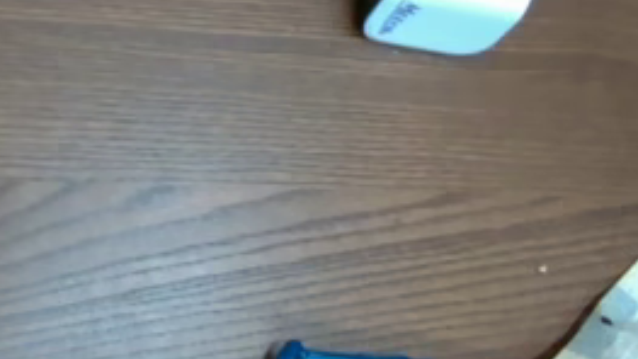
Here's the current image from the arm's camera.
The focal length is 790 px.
1. Which has the larger distance to the camera, point [161, 294] or point [486, 246]?
Point [486, 246].
2. distance camera point [527, 335]
Use cm.
About 50.1cm.
3. Please determine how far apart point [265, 25] and point [500, 226] are. Use cm.
About 19.3cm.
4. Calculate the distance from point [161, 294] to point [486, 246]. Use cm.
About 20.9cm.
